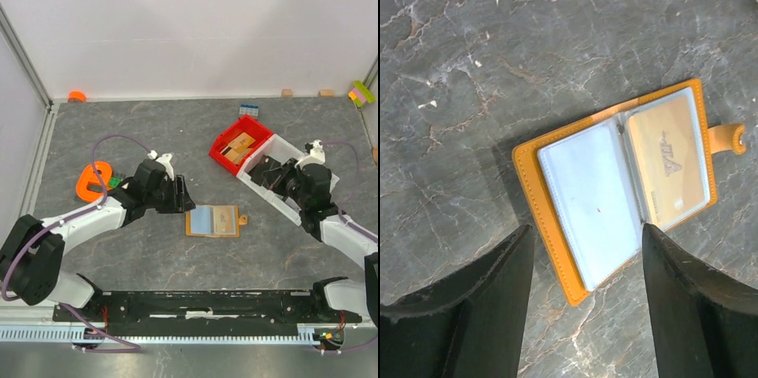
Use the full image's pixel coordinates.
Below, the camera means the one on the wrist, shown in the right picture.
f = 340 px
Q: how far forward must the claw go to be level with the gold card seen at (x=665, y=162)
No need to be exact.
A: 3 in
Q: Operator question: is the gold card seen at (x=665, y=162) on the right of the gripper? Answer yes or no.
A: Yes
